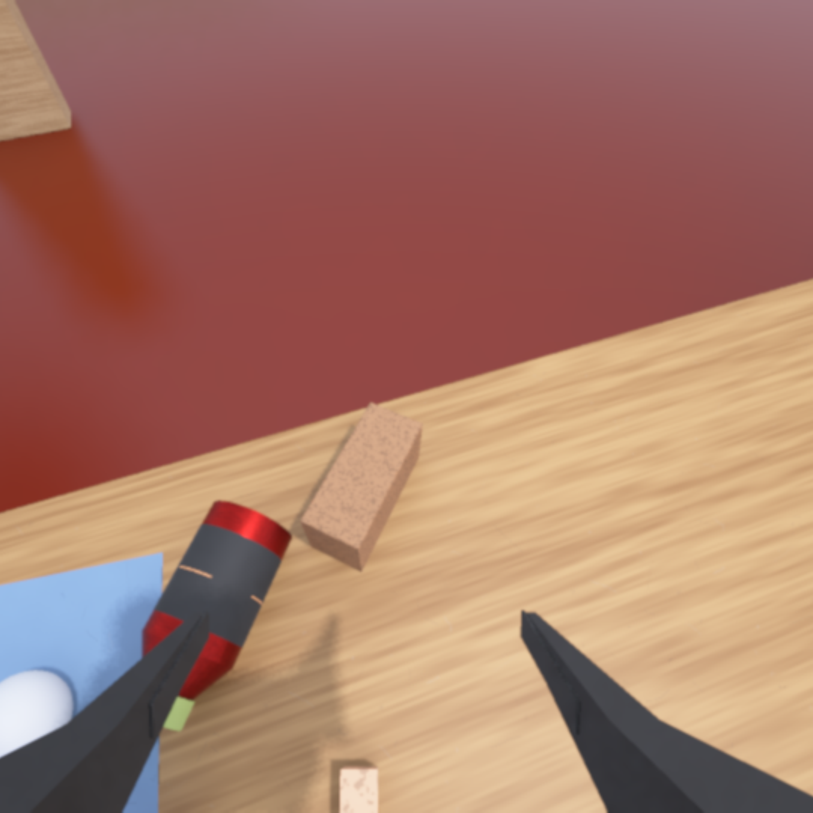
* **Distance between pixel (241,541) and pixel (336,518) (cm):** 5.2cm
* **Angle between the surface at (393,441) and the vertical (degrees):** 90 degrees
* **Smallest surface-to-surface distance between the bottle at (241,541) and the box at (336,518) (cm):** 0.8cm
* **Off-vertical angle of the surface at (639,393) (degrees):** 90 degrees
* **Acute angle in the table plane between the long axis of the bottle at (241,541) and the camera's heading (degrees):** 15 degrees
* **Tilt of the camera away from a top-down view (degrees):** 32 degrees
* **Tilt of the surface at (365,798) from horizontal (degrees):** 0 degrees
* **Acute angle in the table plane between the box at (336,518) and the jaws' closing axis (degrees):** 63 degrees
